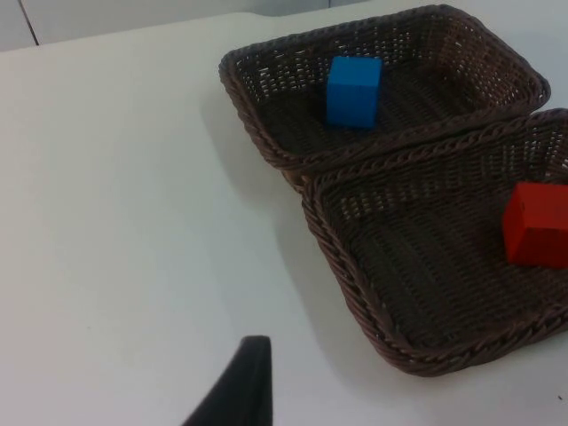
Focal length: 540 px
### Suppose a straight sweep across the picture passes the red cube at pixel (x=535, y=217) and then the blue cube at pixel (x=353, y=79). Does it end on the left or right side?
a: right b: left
b: left

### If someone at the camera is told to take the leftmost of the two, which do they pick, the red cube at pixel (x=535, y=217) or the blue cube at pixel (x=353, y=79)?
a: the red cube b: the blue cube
b: the blue cube

